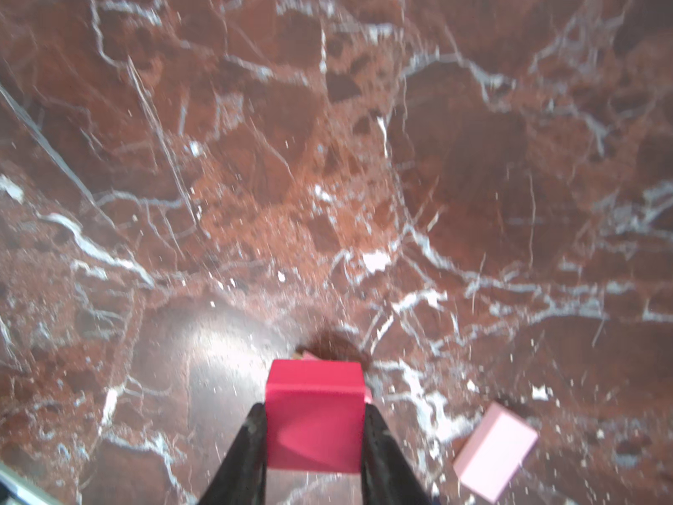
**Question:** What is the depth value of the held red cube near [315, 420]? [metres] Answer in a sentence.
**Answer:** It's roughly 0.085 meters from the lens.

**Question:** Say the depth of the point at [210, 207]. [metres] Tell me briefly.
**Answer:** Somewhere near 0.232 meters.

**Question:** Tell me the distance between the point at [369, 55] and the held red cube near [315, 420]. [metres] Tell me briefly.
**Answer:** About 0.237 meters apart.

